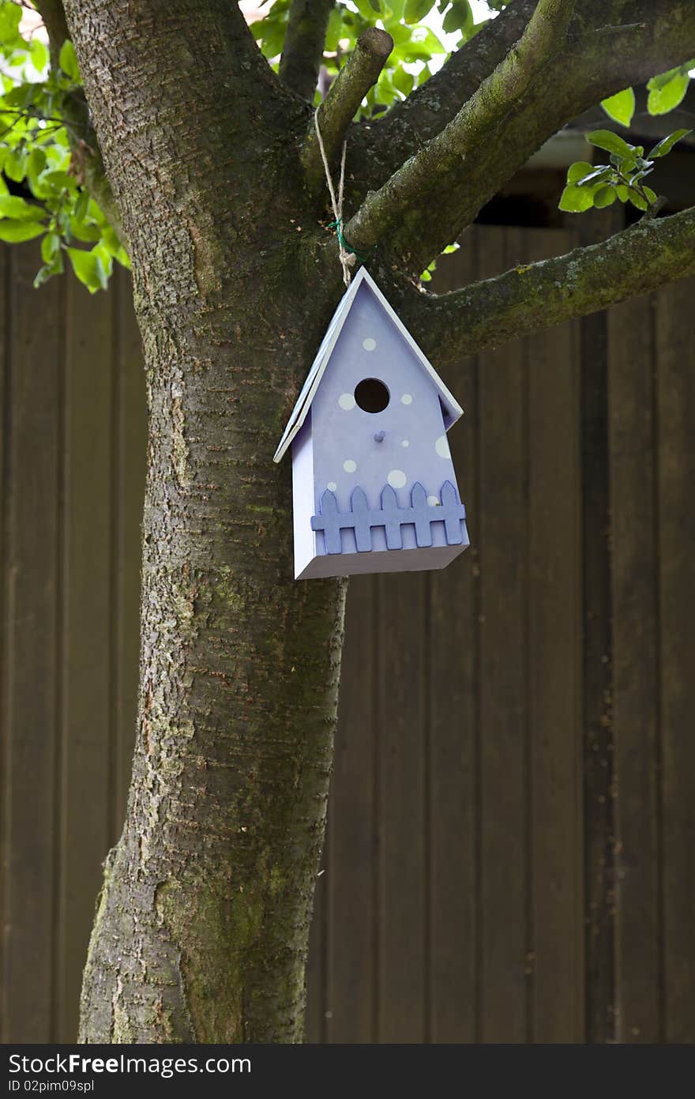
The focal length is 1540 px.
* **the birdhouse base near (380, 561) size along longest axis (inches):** 5
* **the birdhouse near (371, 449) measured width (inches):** 5
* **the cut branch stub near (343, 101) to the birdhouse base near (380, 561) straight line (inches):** 14
